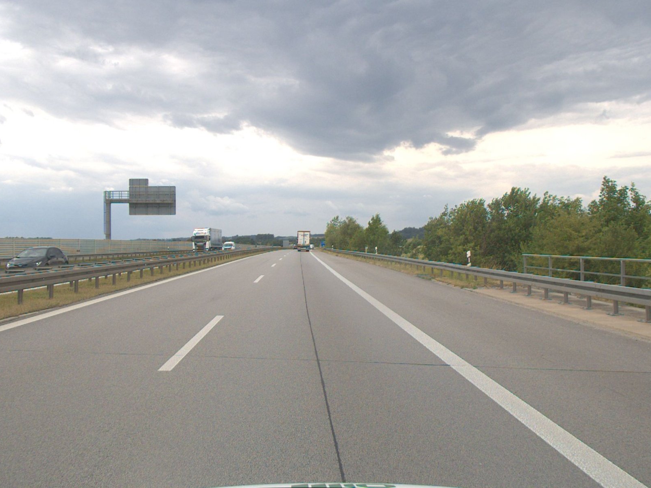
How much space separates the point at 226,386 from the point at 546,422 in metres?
3.19

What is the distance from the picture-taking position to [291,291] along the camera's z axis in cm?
2052

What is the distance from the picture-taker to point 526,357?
9.15 meters

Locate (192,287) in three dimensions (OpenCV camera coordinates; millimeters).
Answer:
(-4415, 1379, 21654)

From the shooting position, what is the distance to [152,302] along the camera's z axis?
16.3 meters

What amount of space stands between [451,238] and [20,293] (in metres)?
30.6

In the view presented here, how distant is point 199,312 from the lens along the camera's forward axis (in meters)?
14.1

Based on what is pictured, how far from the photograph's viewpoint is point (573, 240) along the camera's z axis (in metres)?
24.5

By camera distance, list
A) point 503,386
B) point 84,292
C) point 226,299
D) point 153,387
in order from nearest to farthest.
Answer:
point 153,387, point 503,386, point 226,299, point 84,292

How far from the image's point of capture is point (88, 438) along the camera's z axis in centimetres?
504

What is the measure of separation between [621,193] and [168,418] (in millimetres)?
29358

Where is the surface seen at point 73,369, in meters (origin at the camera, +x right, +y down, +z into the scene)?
(-3.00, 1.42, 7.76)

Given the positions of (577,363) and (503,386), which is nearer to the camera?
(503,386)

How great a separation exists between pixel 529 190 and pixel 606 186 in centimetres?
1200

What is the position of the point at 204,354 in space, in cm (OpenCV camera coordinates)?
(-165, 143, 890)

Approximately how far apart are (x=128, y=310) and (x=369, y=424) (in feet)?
32.8

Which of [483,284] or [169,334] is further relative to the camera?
[483,284]

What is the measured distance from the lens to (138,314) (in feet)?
44.6

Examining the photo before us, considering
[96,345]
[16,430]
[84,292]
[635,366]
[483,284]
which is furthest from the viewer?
[483,284]

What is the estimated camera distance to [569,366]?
8575 millimetres

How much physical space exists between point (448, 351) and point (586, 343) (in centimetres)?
266

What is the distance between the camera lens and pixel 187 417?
569 centimetres
